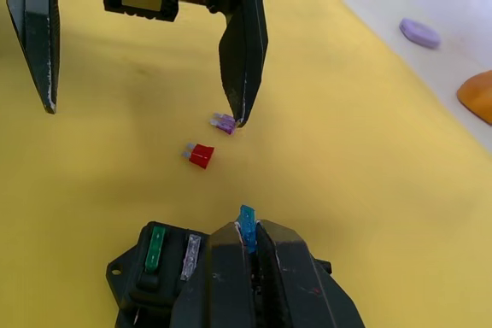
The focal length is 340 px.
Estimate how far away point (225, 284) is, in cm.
6.6
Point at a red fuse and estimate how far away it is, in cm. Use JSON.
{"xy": [199, 155], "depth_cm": 22.2}
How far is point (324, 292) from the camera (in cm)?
6.6
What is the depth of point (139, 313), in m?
0.14
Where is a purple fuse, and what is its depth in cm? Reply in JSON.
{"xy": [224, 122], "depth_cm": 25.7}
